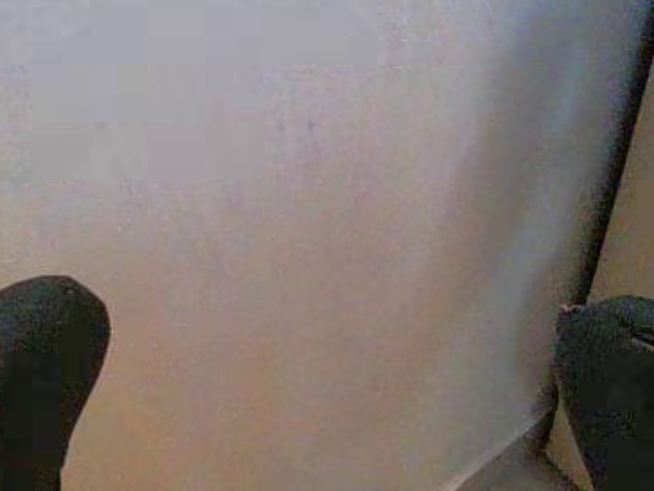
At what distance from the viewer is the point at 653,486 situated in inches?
3.16

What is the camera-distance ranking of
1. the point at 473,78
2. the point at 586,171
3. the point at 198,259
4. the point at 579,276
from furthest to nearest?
the point at 579,276 > the point at 586,171 > the point at 473,78 > the point at 198,259

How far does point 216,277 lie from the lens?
0.352 metres

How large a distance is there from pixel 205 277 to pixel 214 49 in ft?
0.384

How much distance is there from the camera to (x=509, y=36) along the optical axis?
0.400 meters

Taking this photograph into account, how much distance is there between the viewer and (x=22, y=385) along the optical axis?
0.241 ft

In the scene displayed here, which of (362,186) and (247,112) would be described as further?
(362,186)

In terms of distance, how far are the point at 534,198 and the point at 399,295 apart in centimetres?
12.5

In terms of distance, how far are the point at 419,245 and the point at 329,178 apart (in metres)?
0.115

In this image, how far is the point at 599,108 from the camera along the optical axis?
506mm

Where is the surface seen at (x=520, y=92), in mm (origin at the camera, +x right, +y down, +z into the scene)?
(111, -88, 438)

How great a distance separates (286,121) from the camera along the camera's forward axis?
1.063 ft

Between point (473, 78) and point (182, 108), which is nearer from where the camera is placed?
point (182, 108)

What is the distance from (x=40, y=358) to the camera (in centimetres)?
7.9

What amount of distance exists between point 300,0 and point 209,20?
0.044 m

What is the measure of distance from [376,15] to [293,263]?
133 mm

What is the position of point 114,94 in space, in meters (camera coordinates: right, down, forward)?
(-0.074, -0.053, 0.253)

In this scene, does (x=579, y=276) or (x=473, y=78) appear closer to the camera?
(x=473, y=78)

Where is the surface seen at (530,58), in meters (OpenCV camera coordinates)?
(0.113, -0.105, 0.424)

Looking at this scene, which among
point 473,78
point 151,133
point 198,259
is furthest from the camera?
point 473,78

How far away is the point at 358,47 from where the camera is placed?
1.078 ft

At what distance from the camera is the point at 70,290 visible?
0.093m

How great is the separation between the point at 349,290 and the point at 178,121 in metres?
0.191
